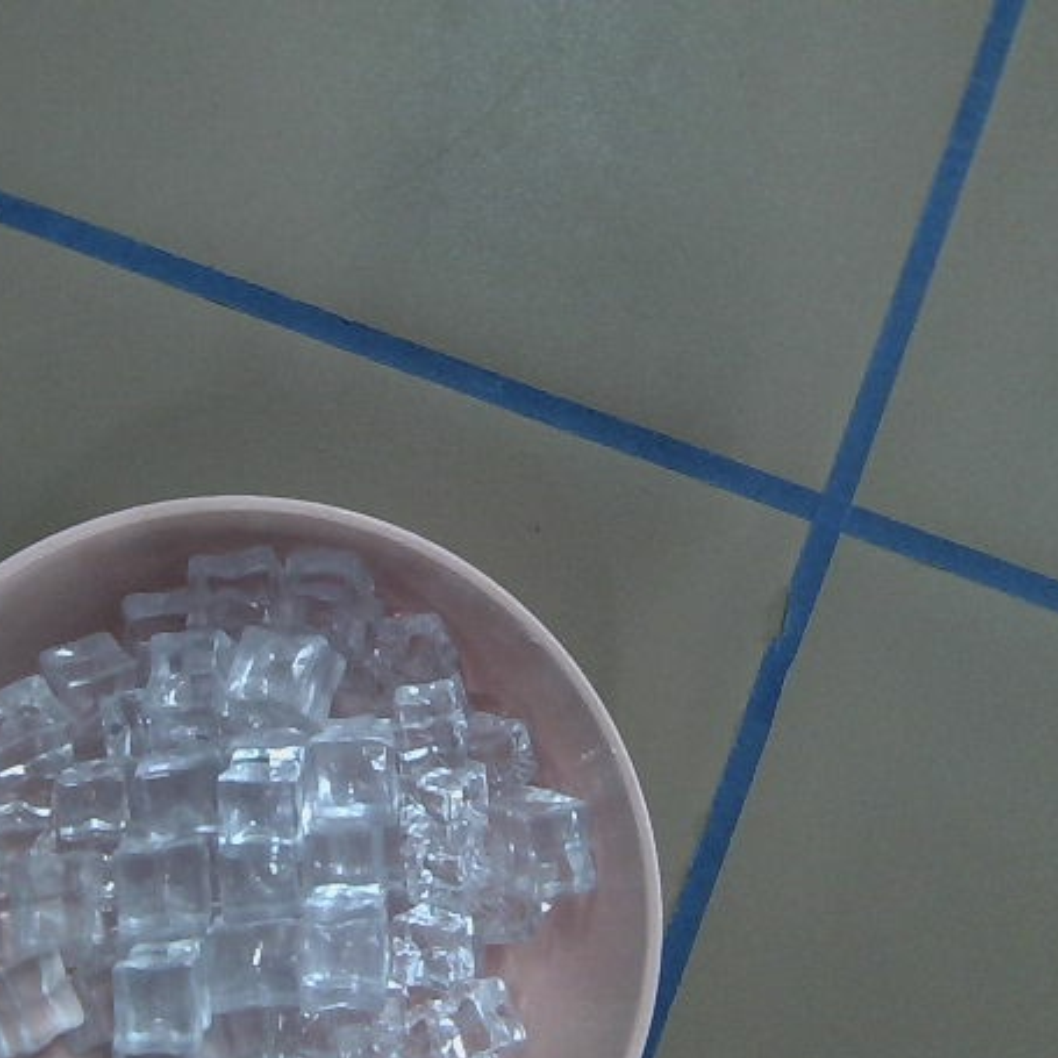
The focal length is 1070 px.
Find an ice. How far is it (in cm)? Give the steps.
Position in the image: (26, 1005)
Opposite edges: (7, 969), (39, 1049)
Span in pixels = √((39 − 7)² + (1049 − 969)²) = 86 px
True span ≈ 2.4 cm
Distance = focal length × true span / span in pixels = 1070 × 2.4 / 86 = 29.9 cm
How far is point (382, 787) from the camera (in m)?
0.289
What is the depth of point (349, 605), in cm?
29.2
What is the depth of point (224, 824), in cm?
28.9
